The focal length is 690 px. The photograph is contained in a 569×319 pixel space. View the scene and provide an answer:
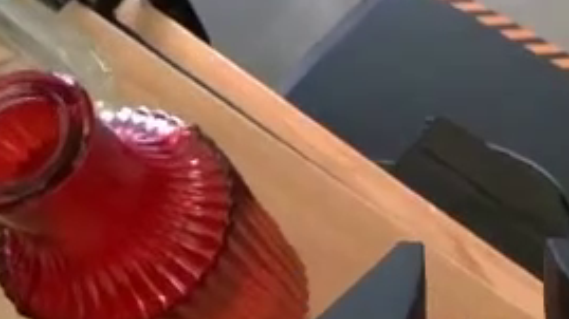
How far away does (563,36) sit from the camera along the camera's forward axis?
1.391 meters

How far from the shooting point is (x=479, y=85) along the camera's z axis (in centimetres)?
135.4

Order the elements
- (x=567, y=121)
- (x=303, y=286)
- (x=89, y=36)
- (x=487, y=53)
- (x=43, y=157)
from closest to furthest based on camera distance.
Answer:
1. (x=43, y=157)
2. (x=303, y=286)
3. (x=89, y=36)
4. (x=567, y=121)
5. (x=487, y=53)

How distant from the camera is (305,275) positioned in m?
0.241

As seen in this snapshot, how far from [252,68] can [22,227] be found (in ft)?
4.585

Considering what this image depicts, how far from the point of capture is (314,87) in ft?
4.755

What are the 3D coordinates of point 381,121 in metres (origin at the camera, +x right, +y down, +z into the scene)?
(0.198, -0.077, 1.372)

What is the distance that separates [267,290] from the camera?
195 millimetres

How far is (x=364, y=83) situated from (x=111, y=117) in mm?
1282

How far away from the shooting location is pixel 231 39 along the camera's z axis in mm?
1577

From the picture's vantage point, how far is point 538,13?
1431mm

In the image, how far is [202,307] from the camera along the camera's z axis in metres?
0.168

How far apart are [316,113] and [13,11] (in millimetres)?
1179

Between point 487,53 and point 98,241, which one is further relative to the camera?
point 487,53

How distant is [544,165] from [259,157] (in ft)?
3.595

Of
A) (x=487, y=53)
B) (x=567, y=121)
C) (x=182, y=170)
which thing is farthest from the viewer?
(x=487, y=53)

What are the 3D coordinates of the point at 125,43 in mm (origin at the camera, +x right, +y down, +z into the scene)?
(-64, -49, 305)

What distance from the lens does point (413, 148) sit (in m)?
0.810

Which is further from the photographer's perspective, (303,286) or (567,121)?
(567,121)

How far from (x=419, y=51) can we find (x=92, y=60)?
120.7 centimetres

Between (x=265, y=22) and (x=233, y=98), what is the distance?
115.3 centimetres

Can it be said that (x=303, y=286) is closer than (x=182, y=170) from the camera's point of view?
No

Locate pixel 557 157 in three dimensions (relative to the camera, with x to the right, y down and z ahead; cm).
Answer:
(52.1, -0.4, 124.4)
